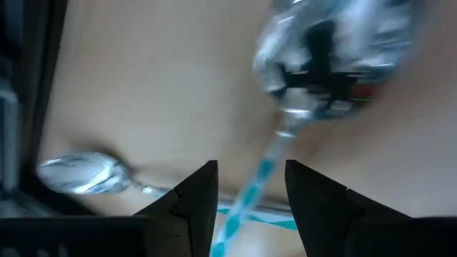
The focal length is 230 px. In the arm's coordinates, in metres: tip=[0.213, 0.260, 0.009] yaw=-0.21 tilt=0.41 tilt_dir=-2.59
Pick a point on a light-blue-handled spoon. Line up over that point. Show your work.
Light-blue-handled spoon: at (258, 187)
Going straight down, the gripper lands at: (258, 151)
Gap right in the picture ≈ 0.004 m
Gap up in the picture ≈ -0.017 m
Picture right, in the arm's axes = (cos(yaw), sin(yaw)) = (cos(-0.21), sin(-0.21)) = (0.978, -0.208)
Picture up, in the arm's axes = (-sin(yaw), cos(yaw)) = (0.208, 0.978)
Move = gap right × picture right + gap up × picture up = 0.004 × (0.978, -0.208) + (-0.017) × (0.208, 0.978) = (0.000, -0.017) m
New position = tip + move = (0.213, 0.260) + (0.000, -0.017) = (0.213, 0.243) m
Length of the move = √(0.000² + (-0.017)²) = 0.017 m
Lined up before the move (within 0.02 m)? 0.017 < 0.02, so yes
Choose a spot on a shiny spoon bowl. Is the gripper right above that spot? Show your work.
Shiny spoon bowl: at (81, 173)
Going straight down, the gripper lands at: (258, 151)
Gap right in the picture ≈ -0.111 m
Gap up in the picture ≈ -0.030 m
Picture right, in the arm's axes = (cos(yaw), sin(yaw)) = (cos(-0.21), sin(-0.21)) = (0.978, -0.208)
Picture up, in the arm's axes = (-sin(yaw), cos(yaw)) = (0.208, 0.978)
Move = gap right × picture right + gap up × picture up = -0.111 × (0.978, -0.208) + (-0.030) × (0.208, 0.978) = (-0.115, -0.006) m
New position = tip + move = (0.213, 0.260) + (-0.115, -0.006) = (0.098, 0.254) m
Length of the move = √((-0.115)² + (-0.006)²) = 0.115 m
Lined up (within 0.02 m)? 0.115 ≥ 0.02, so no
